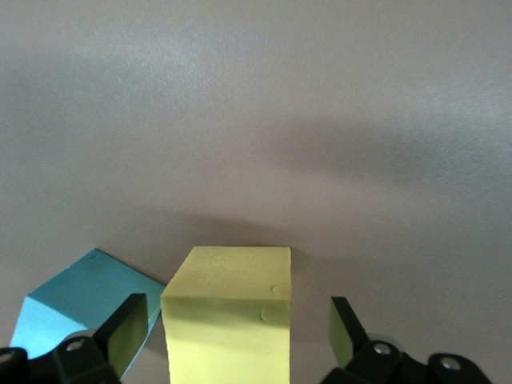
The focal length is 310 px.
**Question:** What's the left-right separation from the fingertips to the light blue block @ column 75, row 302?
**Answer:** left by 93 mm

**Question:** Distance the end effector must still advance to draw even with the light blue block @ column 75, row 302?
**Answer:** about 9 mm

